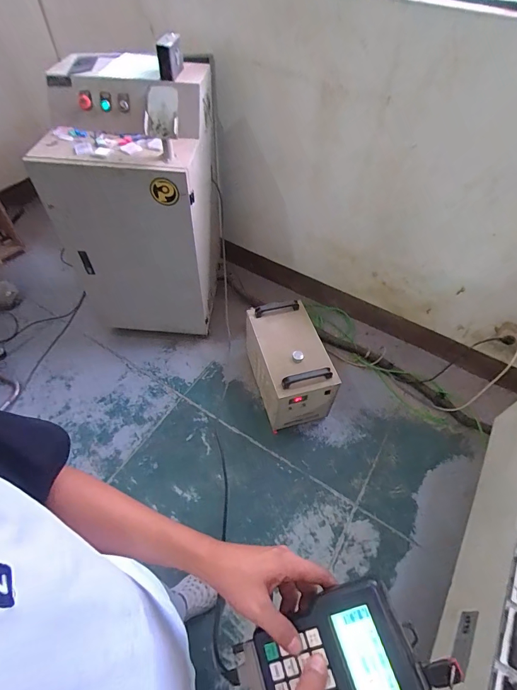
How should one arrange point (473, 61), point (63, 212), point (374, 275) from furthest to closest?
point (374, 275), point (63, 212), point (473, 61)

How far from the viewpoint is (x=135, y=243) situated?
5.249 feet

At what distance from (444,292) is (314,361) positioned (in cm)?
75.4

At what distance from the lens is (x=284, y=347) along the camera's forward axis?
1518mm

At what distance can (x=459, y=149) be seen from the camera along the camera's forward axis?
131.8 cm

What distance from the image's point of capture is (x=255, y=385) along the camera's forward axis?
174.2 cm

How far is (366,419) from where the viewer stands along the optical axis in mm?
1690

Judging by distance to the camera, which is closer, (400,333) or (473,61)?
(473,61)

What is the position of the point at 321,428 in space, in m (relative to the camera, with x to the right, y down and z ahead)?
(0.291, 0.383, 1.637)

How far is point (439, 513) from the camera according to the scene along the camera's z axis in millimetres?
1429

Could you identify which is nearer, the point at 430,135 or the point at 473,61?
the point at 473,61

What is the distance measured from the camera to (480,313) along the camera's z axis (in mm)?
1606

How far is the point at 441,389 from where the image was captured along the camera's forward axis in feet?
5.61

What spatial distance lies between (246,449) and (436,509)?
0.81 m

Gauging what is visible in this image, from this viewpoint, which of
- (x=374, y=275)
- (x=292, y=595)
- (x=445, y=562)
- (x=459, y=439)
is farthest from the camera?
(x=374, y=275)

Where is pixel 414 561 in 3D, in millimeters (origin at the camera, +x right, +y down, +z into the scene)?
(573, 793, 1311)

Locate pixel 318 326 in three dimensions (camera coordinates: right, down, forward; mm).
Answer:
(336, -105, 2013)

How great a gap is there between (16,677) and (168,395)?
1.55 meters

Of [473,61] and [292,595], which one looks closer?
[292,595]

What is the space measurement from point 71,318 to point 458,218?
1960mm

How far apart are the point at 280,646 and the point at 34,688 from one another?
8.89 inches

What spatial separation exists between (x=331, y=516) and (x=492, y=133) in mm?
1521

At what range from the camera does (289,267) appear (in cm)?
217.6
